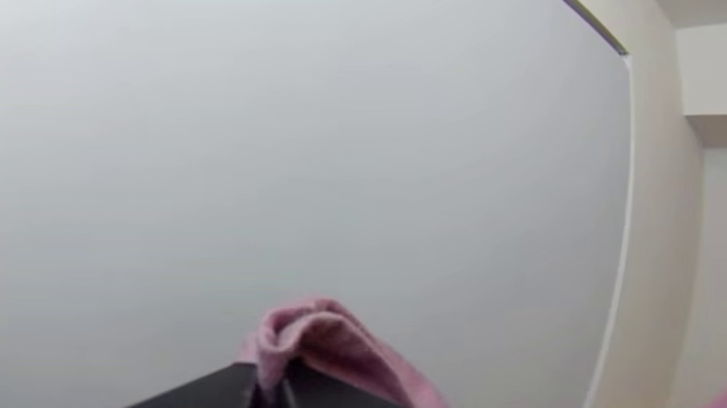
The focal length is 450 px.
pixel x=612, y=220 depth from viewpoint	39 inches
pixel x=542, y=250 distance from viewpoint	33 inches
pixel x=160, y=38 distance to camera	19 inches
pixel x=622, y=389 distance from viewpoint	44 inches
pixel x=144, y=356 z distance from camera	19 inches
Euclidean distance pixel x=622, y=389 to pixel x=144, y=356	51 inches
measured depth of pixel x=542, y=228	33 inches
